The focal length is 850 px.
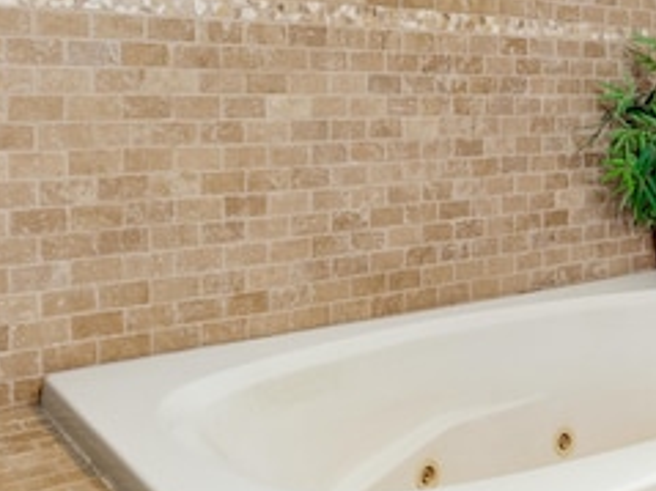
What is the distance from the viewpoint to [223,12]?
2283 millimetres

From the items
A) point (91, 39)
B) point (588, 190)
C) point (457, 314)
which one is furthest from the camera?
point (588, 190)

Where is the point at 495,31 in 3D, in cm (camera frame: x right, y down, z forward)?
(57, -73, 281)

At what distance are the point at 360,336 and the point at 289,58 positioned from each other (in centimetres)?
81

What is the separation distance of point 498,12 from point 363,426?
1.43m

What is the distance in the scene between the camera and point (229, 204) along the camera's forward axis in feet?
7.80

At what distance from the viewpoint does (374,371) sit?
239 centimetres

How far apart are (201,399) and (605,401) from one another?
1375mm

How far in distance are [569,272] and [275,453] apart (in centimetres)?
149

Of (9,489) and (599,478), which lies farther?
(9,489)

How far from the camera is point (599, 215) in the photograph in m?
3.19

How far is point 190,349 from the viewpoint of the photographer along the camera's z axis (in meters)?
2.35

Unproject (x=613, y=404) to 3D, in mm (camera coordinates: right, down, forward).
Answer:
(903, 491, 2740)

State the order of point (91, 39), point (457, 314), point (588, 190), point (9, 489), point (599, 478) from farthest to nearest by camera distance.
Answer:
1. point (588, 190)
2. point (457, 314)
3. point (91, 39)
4. point (9, 489)
5. point (599, 478)

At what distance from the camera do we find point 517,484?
4.67ft

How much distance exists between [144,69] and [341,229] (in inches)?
30.0

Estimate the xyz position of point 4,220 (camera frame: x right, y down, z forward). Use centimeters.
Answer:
(-77, -7, 209)

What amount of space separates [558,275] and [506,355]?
602mm

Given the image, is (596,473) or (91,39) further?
(91,39)

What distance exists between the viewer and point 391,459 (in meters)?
2.34

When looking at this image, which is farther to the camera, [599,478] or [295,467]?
[295,467]

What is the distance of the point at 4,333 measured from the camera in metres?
2.12

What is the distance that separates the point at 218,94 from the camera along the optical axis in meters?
2.31
